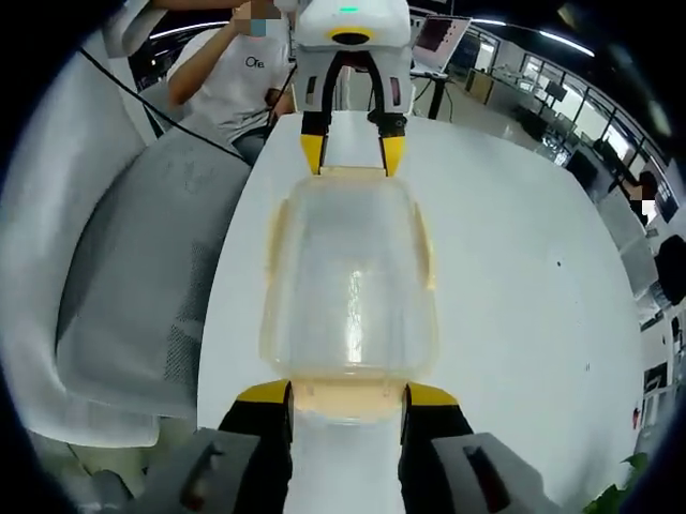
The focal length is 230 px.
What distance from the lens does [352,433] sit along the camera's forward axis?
0.188 meters

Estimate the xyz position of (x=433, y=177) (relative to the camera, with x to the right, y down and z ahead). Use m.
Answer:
(0.166, -0.180, 0.371)

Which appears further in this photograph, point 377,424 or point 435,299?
point 435,299

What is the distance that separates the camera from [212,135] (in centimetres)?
28.4

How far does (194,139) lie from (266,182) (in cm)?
15.4

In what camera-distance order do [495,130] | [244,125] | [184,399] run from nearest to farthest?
1. [184,399]
2. [244,125]
3. [495,130]

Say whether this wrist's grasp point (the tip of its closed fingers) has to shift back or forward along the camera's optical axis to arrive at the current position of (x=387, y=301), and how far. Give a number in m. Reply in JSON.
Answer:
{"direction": "forward", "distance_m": 0.062}

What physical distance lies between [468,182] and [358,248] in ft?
1.072

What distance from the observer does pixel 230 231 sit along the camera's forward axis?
0.303 meters

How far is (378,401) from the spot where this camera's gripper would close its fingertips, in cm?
2.6

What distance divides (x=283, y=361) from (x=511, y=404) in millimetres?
278

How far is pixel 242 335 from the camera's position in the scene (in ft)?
0.767

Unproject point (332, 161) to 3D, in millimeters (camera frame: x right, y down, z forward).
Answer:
(-22, -209, 382)

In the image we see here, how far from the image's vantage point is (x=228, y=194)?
337 millimetres

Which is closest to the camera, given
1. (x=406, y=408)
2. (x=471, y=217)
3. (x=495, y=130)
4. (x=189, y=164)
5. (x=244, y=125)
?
(x=406, y=408)

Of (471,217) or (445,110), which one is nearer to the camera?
(471,217)

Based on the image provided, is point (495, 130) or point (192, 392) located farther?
point (495, 130)

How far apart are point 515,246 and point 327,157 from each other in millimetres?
377

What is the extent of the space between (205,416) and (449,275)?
1.149 ft

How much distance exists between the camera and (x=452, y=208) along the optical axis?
1.093 ft

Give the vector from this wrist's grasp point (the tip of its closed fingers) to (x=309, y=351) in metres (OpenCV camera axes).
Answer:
(-0.039, 0.006, 0.041)

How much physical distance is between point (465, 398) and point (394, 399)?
0.164 metres

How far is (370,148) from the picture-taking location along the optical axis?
16.06 inches

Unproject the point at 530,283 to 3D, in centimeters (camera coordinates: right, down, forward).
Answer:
(29.6, 1.5, 27.1)

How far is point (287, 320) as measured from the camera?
0.181 metres

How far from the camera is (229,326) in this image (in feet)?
0.781

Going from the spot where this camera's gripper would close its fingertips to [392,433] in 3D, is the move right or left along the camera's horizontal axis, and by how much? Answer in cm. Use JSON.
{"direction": "right", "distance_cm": 3.9}
